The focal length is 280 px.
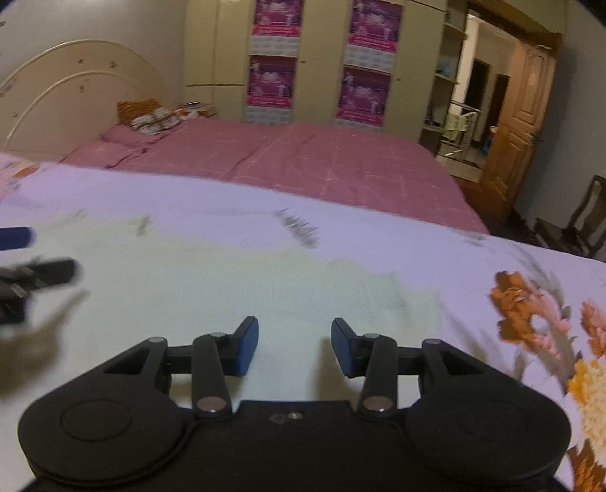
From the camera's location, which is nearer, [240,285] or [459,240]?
[240,285]

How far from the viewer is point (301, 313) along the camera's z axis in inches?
7.23

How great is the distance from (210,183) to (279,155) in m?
0.874

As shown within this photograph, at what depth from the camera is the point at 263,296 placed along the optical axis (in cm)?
19.2

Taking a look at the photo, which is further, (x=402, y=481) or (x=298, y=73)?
(x=298, y=73)

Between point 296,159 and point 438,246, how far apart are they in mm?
923

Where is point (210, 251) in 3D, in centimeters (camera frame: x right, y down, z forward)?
(-7.0, -0.5, 22.0)

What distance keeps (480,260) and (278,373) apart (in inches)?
9.75

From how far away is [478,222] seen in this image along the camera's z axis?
3.008 feet

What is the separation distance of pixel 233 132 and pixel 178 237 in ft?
4.818

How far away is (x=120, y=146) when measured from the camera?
1131mm

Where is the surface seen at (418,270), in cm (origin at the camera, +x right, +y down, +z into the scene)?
(10.8, 1.1, 23.4)

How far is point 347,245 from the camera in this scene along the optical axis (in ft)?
0.817

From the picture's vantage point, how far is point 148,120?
1359 millimetres

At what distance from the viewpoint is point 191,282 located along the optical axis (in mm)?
193

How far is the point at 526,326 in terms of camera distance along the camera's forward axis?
0.637 feet

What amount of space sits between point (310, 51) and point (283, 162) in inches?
53.89

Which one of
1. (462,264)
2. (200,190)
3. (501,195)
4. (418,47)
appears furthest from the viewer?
(501,195)

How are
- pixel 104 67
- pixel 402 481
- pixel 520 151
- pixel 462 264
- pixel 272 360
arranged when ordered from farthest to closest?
1. pixel 520 151
2. pixel 104 67
3. pixel 462 264
4. pixel 272 360
5. pixel 402 481

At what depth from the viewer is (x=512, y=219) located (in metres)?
2.143

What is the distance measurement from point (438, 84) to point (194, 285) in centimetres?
260.4

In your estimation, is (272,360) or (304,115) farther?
(304,115)

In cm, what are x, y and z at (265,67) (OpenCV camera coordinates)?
(-25.1, -150.0, 182.6)
